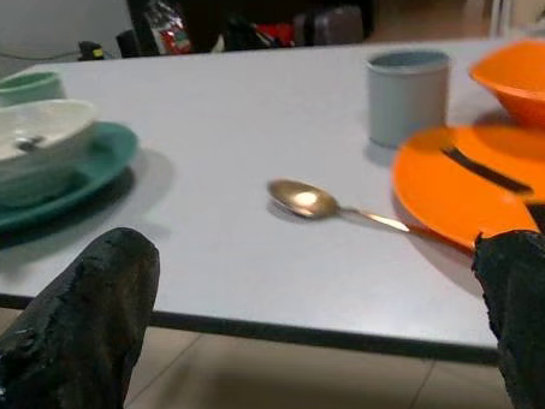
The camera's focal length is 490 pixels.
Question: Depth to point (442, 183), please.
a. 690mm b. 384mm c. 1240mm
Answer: b

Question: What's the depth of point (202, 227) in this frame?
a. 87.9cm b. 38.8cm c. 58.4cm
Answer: b

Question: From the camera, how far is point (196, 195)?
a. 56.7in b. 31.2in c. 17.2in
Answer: c

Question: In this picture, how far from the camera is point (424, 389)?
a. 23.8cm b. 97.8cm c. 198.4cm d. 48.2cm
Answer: b

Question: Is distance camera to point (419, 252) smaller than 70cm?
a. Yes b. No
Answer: a

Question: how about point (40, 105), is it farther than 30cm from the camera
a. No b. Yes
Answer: b

